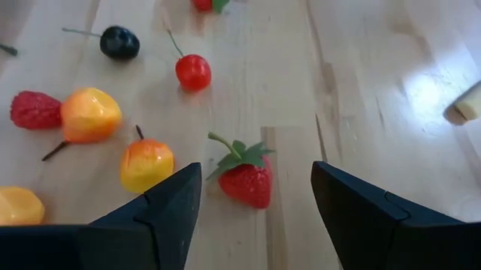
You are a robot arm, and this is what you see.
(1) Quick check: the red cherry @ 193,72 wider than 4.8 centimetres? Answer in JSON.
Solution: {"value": false}
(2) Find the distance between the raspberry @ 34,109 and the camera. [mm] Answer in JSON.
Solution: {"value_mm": 139}
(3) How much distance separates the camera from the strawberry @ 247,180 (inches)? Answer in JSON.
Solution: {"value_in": 5.2}
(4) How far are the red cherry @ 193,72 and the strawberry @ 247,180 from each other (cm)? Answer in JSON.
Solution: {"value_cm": 8.1}
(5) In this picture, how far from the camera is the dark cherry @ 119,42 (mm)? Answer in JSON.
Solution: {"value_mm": 166}
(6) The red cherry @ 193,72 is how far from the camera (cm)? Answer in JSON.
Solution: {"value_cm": 16.4}
